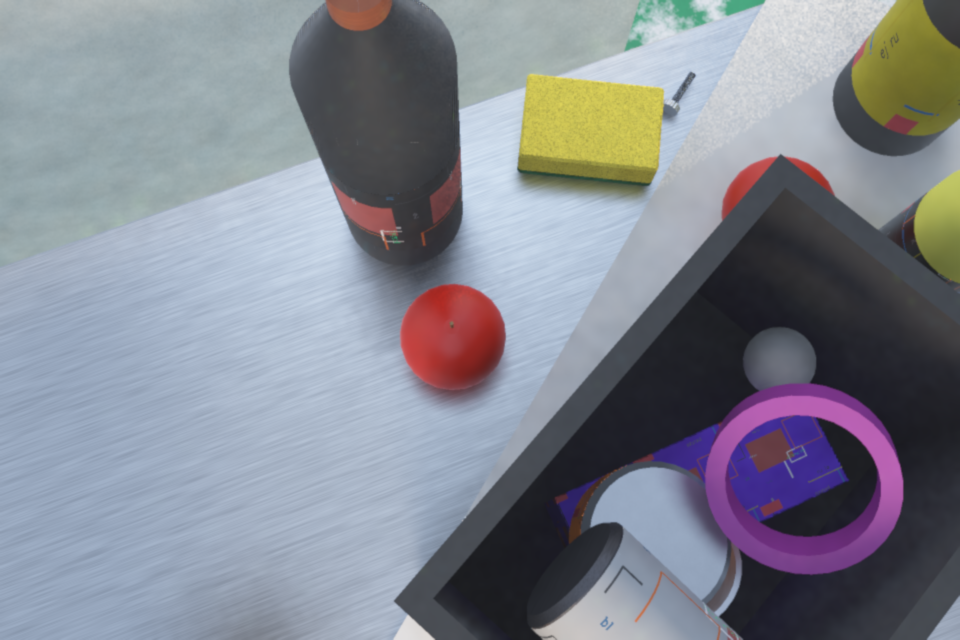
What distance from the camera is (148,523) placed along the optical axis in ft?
2.269

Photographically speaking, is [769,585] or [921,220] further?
[769,585]

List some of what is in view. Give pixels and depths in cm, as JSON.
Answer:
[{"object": "ball", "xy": [779, 358], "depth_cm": 58.6}]

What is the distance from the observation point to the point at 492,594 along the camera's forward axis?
67.6 cm

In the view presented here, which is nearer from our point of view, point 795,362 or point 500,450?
point 795,362

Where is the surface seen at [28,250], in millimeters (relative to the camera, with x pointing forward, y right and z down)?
(1281, -586, -90)

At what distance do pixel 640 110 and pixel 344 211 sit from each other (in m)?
0.232

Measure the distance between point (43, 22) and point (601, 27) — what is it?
0.685m

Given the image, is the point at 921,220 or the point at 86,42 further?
the point at 86,42

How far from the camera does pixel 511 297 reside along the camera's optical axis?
728 millimetres

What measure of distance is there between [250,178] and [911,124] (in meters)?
0.874

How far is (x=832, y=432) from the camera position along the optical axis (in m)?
0.701

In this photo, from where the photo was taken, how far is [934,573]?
0.474m

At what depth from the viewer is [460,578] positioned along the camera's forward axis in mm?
679

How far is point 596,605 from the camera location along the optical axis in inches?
17.66

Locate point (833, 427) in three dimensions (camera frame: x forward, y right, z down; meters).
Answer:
(0.702, 0.252, 0.076)

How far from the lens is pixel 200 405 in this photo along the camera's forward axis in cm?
70.9

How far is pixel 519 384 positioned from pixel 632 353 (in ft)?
0.749
